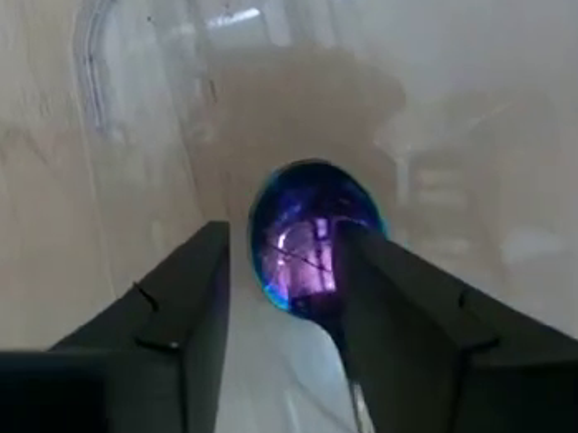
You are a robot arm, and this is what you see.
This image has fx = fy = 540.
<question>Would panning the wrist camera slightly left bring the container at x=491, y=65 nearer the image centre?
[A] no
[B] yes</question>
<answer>[A] no</answer>
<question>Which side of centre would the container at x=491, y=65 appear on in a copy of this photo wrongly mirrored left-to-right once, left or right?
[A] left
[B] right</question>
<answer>[A] left</answer>
